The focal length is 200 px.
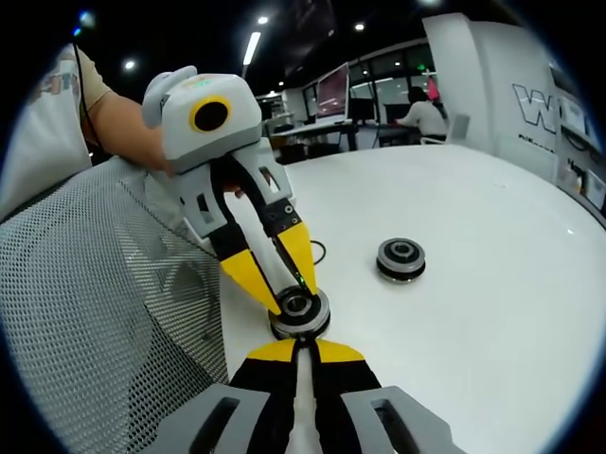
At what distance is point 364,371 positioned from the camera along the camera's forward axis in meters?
0.068

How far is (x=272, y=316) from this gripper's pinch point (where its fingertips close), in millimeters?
28

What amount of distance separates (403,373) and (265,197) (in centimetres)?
14.7

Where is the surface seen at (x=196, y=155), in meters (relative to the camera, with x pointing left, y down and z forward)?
(0.078, -0.060, 0.119)

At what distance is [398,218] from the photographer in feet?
0.762

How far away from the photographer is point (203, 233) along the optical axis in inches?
4.77

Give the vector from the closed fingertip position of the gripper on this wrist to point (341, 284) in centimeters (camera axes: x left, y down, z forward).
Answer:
(-2.6, -2.5, 3.7)

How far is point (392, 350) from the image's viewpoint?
0.105 metres

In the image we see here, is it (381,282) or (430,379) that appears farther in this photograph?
(381,282)

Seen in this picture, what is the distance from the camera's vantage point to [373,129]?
5.503 ft

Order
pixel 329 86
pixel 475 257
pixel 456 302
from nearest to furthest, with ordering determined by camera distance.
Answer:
pixel 456 302
pixel 475 257
pixel 329 86

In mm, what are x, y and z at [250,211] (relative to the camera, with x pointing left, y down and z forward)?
(92, -48, 323)

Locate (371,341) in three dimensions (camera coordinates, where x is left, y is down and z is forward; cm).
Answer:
(-4.3, 6.7, 11.4)

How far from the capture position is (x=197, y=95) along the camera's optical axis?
8.6cm

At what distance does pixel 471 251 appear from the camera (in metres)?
0.159

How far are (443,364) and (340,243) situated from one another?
15.4 centimetres

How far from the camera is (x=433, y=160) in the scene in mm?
473

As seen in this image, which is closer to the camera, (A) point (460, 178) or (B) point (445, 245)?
(B) point (445, 245)

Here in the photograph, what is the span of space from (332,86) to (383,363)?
34.01 inches

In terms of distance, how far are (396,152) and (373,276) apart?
58.1 centimetres

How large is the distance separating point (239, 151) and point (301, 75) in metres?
4.990

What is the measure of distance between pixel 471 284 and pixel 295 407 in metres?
0.167

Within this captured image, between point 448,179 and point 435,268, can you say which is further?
point 448,179

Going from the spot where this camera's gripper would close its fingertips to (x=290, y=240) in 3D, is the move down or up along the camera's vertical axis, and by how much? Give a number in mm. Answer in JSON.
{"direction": "up", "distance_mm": 61}

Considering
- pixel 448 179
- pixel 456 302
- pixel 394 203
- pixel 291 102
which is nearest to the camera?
pixel 456 302

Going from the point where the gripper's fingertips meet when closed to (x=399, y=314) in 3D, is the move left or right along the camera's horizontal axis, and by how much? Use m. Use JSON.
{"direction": "right", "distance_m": 0.064}

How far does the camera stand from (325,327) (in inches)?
4.79
